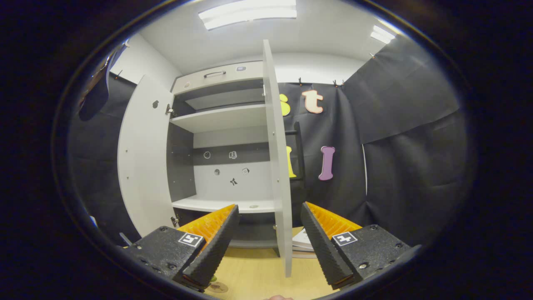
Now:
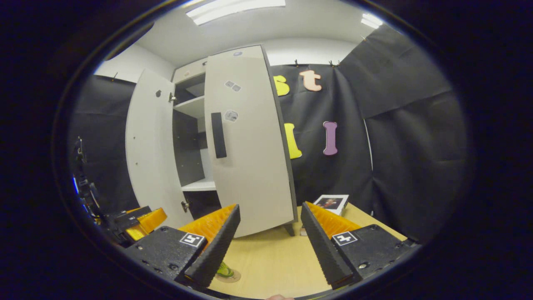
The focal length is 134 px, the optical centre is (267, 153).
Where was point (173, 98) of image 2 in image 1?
[170, 110]
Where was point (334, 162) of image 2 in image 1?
[329, 186]
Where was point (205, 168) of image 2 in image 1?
[197, 185]
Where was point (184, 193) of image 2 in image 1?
[174, 209]
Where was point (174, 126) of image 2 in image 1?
[168, 140]
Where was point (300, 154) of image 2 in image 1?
[295, 177]
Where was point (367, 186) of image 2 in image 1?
[360, 210]
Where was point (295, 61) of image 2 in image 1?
[299, 80]
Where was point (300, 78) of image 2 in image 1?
[302, 98]
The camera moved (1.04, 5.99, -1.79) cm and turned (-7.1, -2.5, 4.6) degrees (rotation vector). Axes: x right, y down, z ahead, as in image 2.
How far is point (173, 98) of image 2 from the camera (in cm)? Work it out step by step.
In image 1: (170, 110)
Lens distortion: too large to triangulate
Estimated depth: about 50.6 cm
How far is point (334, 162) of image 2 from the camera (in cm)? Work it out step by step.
In image 1: (329, 186)
Lens distortion: too large to triangulate
Estimated depth: about 95.2 cm
